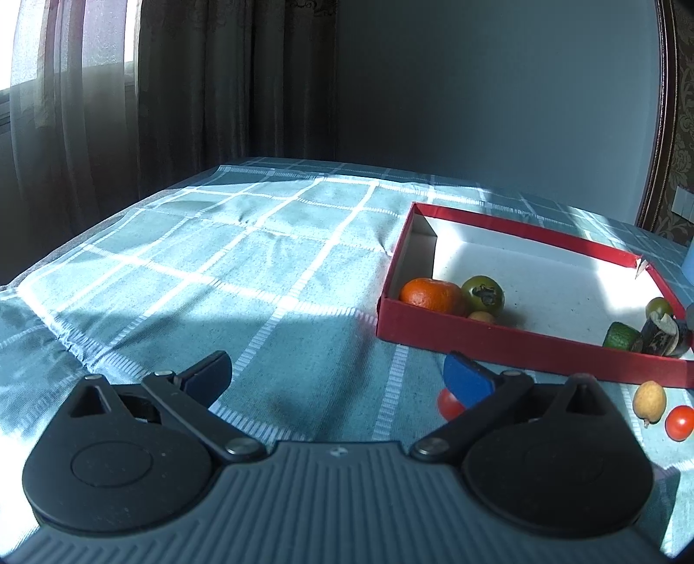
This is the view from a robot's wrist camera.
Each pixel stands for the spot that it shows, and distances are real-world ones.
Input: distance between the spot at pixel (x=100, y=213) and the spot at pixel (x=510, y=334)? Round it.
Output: approximately 33 inches
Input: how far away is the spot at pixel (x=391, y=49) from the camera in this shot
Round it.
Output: approximately 39 inches
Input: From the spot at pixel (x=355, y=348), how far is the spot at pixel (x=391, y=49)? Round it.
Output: approximately 48 inches
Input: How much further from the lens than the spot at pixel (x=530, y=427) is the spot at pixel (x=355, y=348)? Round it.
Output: approximately 5 inches
